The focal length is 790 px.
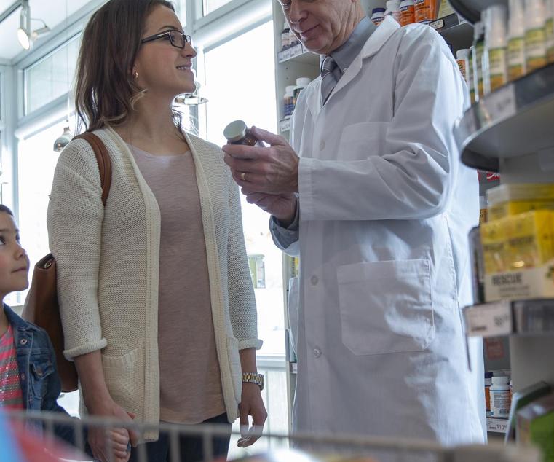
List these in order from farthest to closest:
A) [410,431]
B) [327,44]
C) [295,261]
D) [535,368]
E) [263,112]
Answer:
[263,112] → [295,261] → [327,44] → [410,431] → [535,368]

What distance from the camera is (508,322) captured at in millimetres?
967

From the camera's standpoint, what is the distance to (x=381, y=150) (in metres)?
1.77

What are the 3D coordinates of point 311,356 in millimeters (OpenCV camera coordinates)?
(79, 286, 1801)

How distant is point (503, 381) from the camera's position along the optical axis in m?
2.55

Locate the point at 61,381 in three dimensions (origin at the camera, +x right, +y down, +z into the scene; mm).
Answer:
(-496, 346, 1807)

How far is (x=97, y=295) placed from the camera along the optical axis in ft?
5.81

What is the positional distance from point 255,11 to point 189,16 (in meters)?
0.74

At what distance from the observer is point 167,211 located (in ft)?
5.94

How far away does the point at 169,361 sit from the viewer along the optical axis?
1769 millimetres

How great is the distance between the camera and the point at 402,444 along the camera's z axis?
0.68 metres

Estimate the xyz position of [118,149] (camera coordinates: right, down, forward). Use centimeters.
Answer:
(-37, -19, 183)

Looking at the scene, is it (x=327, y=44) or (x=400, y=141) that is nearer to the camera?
(x=400, y=141)

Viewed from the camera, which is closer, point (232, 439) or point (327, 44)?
point (327, 44)

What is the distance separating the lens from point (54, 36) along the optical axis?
7.36 meters

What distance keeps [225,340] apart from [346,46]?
78 centimetres

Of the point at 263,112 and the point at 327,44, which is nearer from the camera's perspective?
the point at 327,44

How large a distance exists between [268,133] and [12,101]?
6.98 m

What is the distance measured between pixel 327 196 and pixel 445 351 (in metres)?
0.41

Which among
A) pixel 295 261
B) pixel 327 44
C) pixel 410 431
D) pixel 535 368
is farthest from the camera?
pixel 295 261

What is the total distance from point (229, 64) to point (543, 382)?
4.15 meters

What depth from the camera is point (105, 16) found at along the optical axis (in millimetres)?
1947

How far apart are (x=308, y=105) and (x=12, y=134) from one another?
6634 mm
